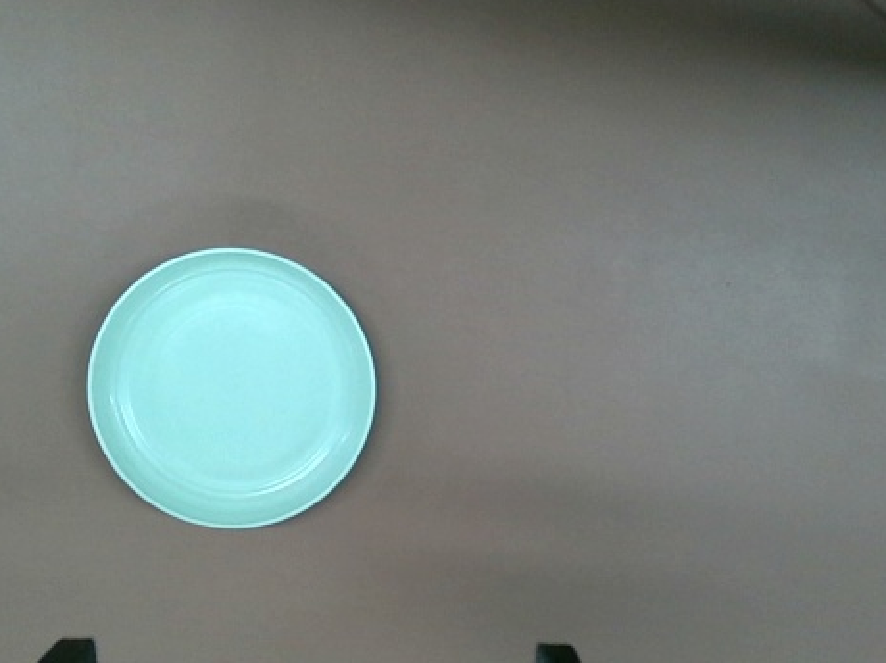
Estimate the green plate's real width, not how big it looks in the image. Use cm.
approximately 20.0 cm
